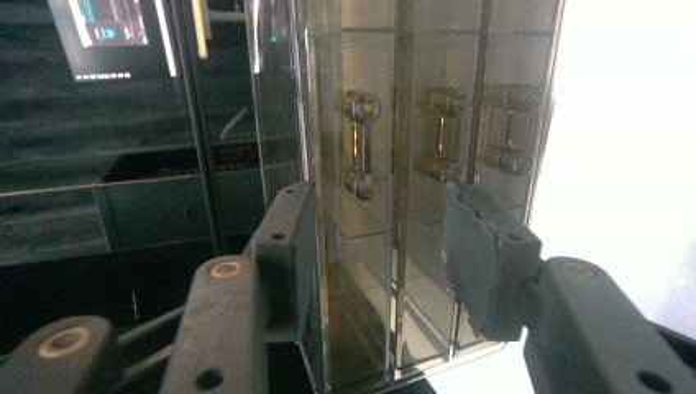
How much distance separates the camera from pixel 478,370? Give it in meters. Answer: 0.218m.
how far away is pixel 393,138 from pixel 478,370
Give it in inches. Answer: 7.0in.
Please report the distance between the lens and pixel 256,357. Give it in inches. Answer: 2.0in.
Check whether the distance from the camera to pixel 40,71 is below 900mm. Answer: No.
